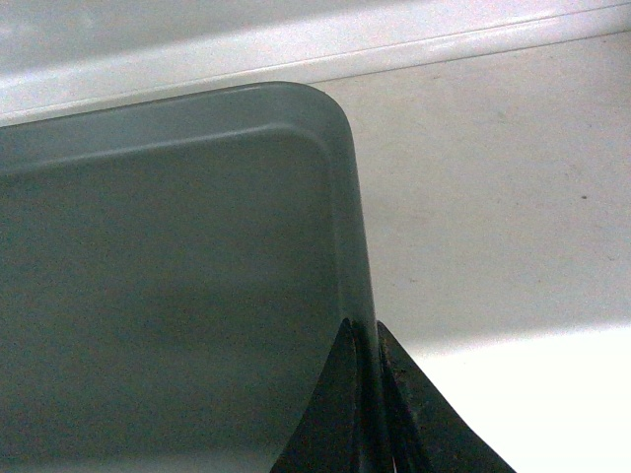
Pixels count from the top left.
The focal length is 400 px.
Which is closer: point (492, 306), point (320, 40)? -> For point (492, 306) versus point (320, 40), closer to the camera is point (492, 306).
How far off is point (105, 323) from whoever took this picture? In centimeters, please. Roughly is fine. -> In camera coordinates, point (105, 323) has a depth of 12 cm.
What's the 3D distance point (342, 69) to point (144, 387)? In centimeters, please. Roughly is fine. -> The 3D distance between point (342, 69) and point (144, 387) comes to 27 cm.
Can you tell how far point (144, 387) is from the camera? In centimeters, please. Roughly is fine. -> From where the picture was taken, point (144, 387) is about 11 cm away.
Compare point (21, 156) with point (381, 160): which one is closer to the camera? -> Of point (21, 156) and point (381, 160), the lower depth value goes to point (21, 156).
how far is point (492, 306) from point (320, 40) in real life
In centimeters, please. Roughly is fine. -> Going straight from point (320, 40) to point (492, 306) covers 22 cm.
